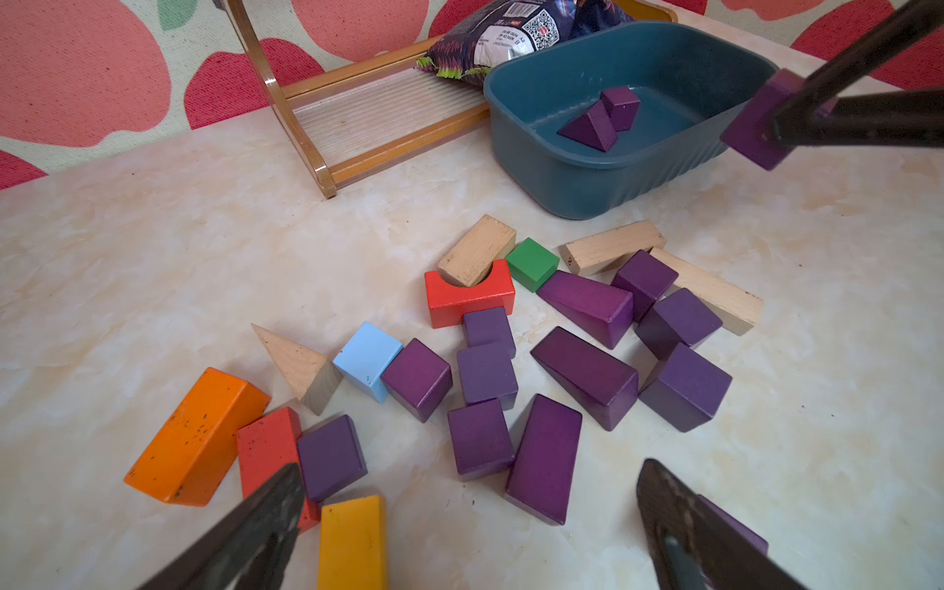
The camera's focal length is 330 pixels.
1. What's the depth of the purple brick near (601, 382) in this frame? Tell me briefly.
It's about 19.0 cm away.
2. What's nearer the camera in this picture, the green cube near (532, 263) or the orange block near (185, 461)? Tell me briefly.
Should be the orange block.
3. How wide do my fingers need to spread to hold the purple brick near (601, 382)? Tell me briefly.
I'd estimate 3.2 cm.
